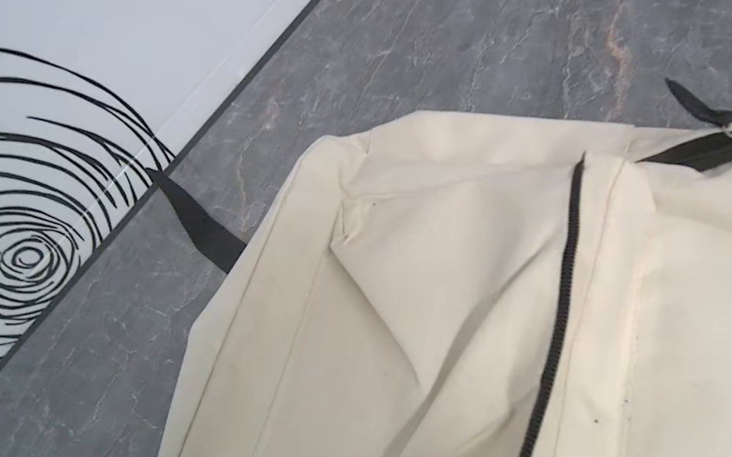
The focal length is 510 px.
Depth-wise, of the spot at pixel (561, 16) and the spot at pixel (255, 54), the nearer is the spot at pixel (561, 16).
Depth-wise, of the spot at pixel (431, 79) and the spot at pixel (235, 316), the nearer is the spot at pixel (235, 316).
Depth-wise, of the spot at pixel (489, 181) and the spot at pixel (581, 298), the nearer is the spot at pixel (581, 298).
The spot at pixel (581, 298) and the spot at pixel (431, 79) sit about 250 mm from each other.
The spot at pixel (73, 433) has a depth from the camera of 400 mm.
